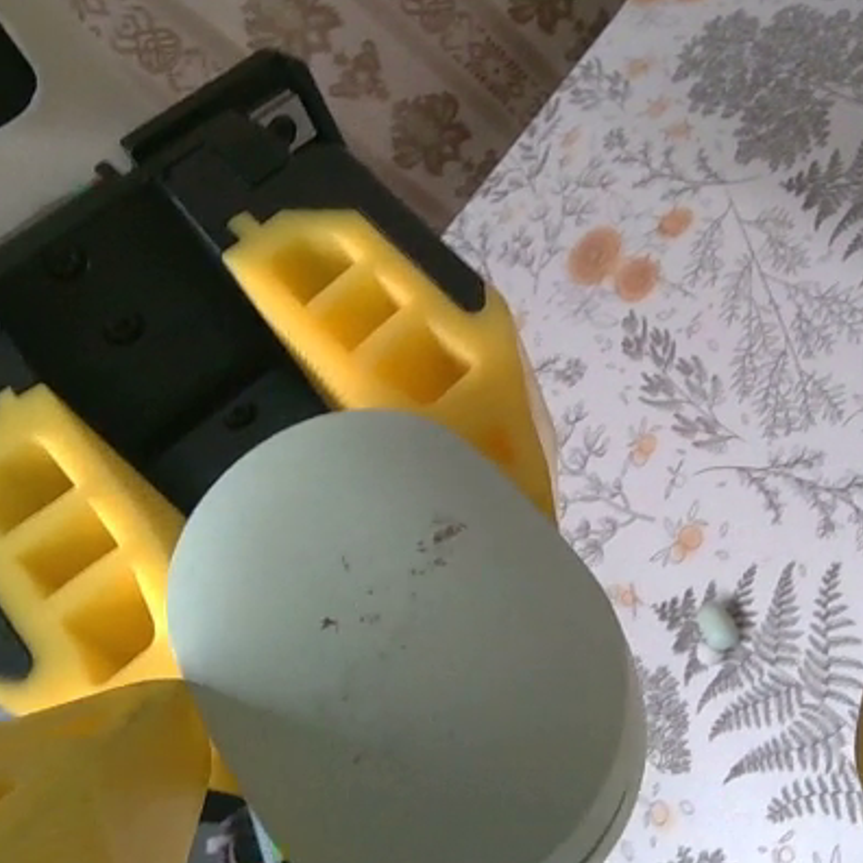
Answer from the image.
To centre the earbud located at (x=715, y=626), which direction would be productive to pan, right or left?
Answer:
Right.
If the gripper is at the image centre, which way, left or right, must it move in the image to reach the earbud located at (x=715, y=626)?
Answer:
Right.
